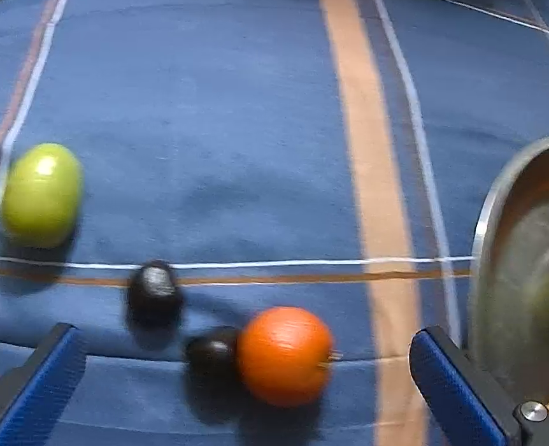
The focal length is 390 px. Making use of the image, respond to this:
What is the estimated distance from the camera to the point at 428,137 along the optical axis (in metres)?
0.213

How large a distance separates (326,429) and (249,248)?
0.090 meters

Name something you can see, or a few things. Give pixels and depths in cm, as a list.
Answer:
- cloth (284, 355): 13.6 cm

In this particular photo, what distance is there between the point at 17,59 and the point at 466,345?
32.4 cm

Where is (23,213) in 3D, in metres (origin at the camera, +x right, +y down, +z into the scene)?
(-0.107, -0.003, 0.143)

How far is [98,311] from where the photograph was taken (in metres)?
0.162

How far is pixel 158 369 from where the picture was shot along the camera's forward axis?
0.157 metres

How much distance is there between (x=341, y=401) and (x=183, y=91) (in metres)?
0.180

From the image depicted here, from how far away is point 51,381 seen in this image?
0.081 m

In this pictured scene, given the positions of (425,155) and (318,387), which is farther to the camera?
(425,155)

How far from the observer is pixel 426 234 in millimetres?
192

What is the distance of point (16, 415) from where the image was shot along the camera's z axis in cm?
6.3

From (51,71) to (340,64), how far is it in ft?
0.599

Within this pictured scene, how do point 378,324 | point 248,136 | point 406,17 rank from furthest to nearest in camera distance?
point 406,17, point 248,136, point 378,324

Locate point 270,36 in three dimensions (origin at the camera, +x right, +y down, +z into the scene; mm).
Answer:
(-1, -117, 227)

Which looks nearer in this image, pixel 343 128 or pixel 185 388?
pixel 185 388

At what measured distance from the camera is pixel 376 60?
229mm

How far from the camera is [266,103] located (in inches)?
8.18
